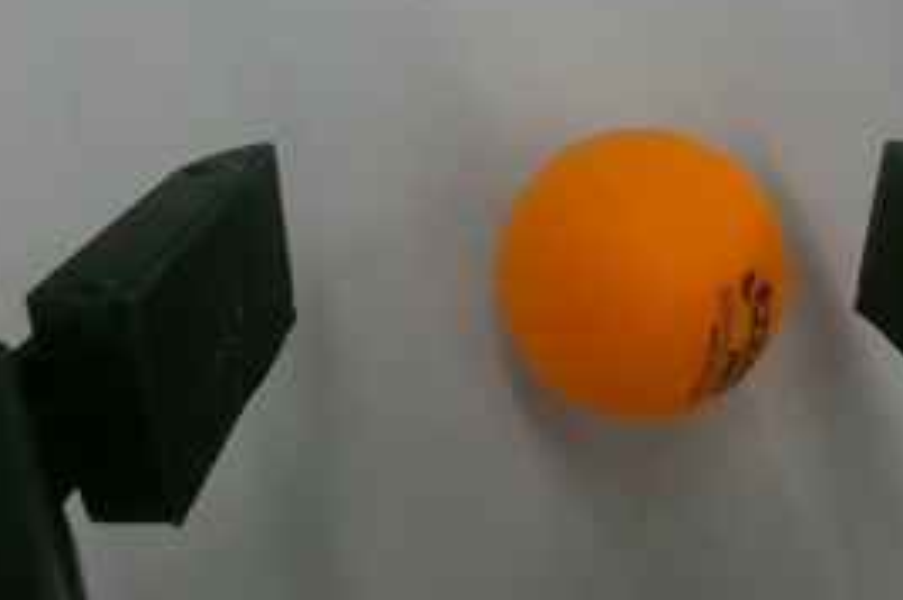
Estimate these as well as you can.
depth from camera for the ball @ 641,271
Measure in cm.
Its depth is about 8.7 cm.

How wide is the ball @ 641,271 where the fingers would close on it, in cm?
Probably around 3.8 cm.

